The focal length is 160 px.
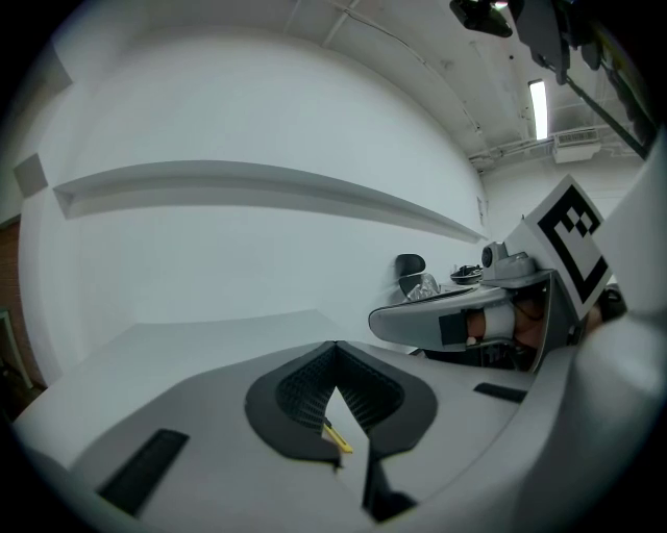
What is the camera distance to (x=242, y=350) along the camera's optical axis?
1.463ft

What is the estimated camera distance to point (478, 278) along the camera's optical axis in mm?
1295

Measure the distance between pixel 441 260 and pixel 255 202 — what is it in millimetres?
1858

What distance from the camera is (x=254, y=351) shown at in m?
0.450

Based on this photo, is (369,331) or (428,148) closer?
(369,331)

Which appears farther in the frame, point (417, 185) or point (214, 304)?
point (417, 185)

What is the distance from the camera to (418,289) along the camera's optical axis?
1.076 m

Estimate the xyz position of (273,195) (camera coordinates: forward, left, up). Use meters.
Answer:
(0.782, 0.326, 0.386)

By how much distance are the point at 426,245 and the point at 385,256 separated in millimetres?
625

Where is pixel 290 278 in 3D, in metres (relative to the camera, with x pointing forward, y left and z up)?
(0.833, 0.235, -0.068)

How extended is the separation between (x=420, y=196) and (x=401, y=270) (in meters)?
0.658

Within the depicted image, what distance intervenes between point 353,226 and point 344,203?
16.3 cm

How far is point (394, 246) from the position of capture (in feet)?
3.946

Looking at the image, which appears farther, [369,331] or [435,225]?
[435,225]

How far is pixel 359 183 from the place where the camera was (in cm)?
85.5

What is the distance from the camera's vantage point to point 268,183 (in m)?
0.762

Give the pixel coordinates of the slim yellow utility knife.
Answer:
[335,437]

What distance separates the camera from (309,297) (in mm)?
884
